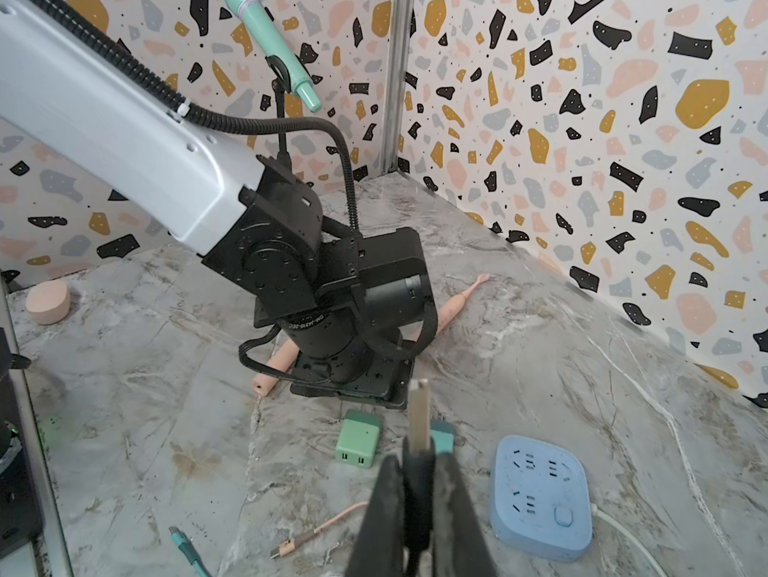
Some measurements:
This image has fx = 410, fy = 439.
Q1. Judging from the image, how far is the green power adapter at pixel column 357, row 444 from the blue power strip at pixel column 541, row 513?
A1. 193 mm

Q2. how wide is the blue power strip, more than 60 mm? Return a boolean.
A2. true

